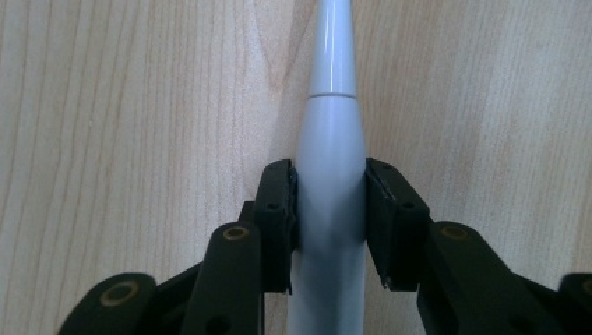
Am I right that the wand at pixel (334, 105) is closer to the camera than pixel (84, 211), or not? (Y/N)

Y

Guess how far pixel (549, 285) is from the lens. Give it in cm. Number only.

11.2

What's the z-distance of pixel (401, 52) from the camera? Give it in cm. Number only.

10.8

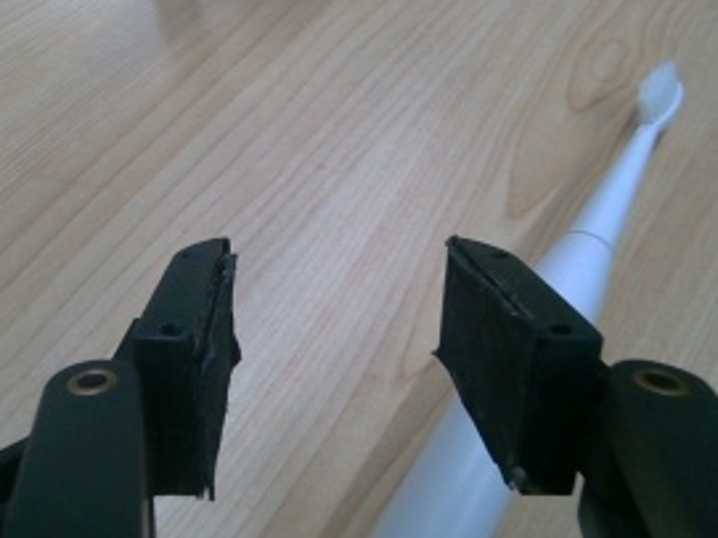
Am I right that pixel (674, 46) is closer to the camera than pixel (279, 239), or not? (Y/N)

N

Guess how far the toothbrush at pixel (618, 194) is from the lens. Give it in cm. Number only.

20.5

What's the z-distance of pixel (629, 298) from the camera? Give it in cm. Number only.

20.1

